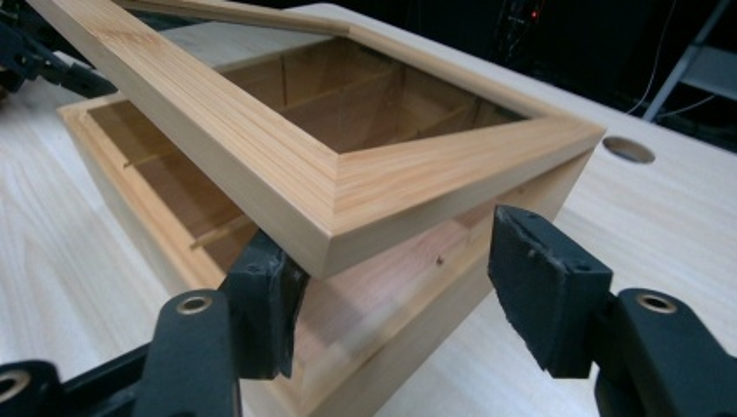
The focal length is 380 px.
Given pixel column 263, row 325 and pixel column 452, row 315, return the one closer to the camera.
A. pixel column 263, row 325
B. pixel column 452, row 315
A.
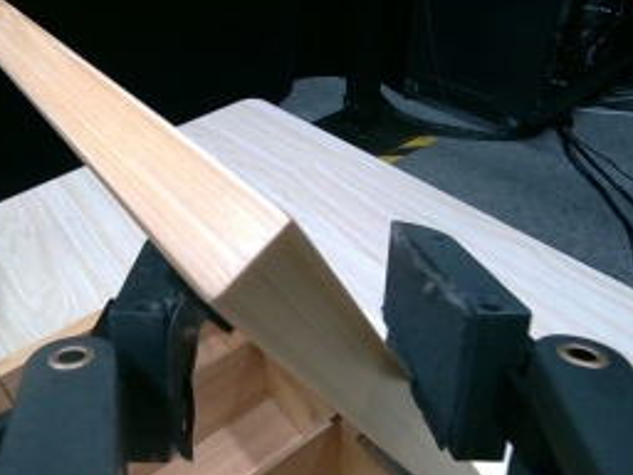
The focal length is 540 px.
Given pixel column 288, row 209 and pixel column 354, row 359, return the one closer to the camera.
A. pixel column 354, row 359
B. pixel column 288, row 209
A.
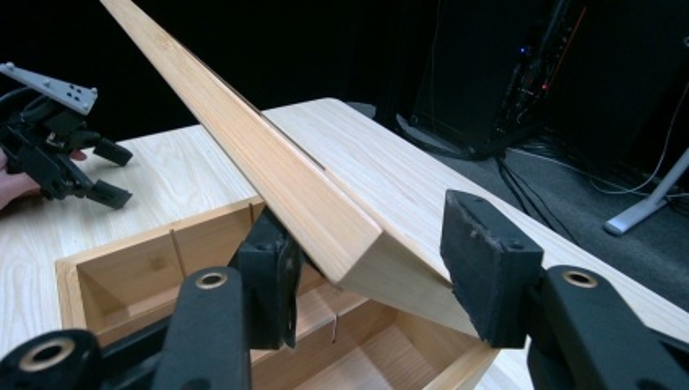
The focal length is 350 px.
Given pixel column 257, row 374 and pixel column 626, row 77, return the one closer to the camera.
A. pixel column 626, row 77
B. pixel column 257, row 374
B.
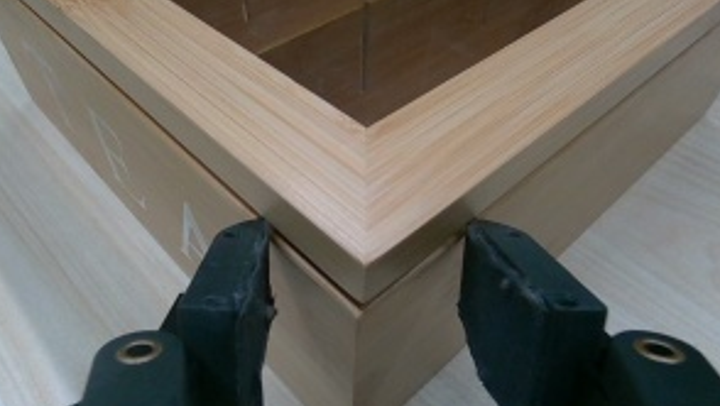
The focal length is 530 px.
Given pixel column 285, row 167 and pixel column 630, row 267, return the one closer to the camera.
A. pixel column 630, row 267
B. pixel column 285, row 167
B.
